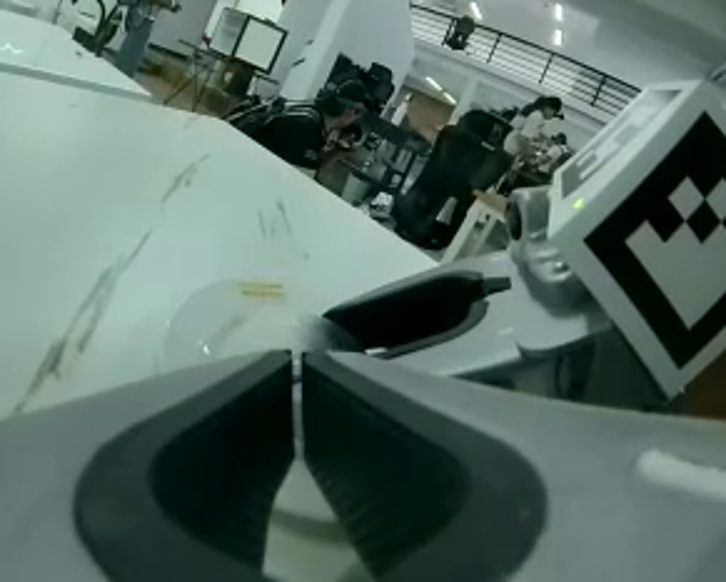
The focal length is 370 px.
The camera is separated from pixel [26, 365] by 124 millimeters.
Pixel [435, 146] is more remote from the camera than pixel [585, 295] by 1859 millimeters.
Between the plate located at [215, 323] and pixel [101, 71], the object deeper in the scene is pixel [101, 71].
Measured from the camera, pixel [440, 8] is 4054 millimeters away.
